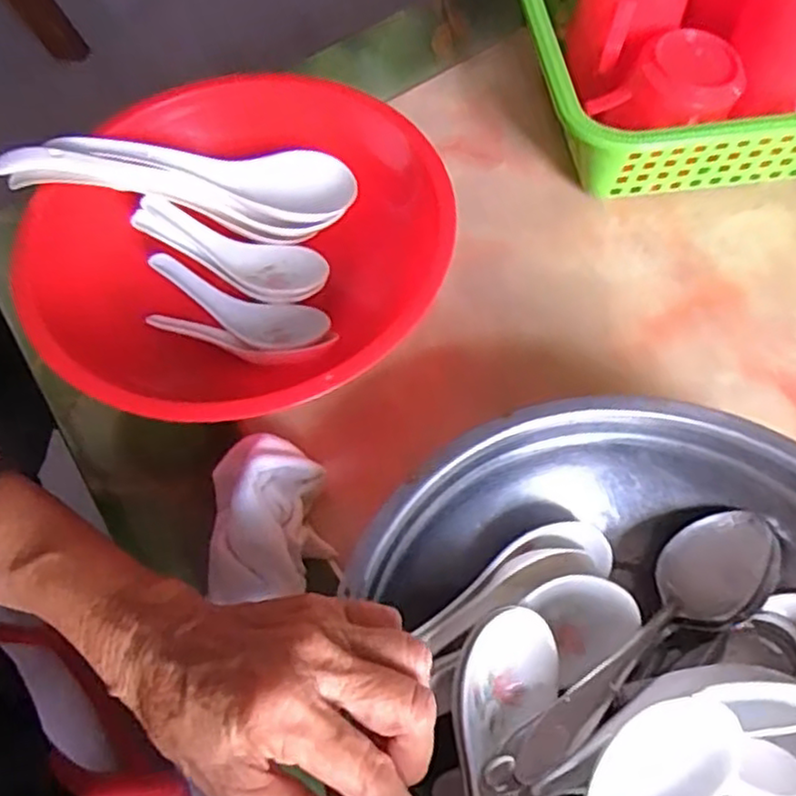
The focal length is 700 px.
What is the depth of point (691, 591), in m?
0.298
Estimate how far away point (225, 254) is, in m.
0.434
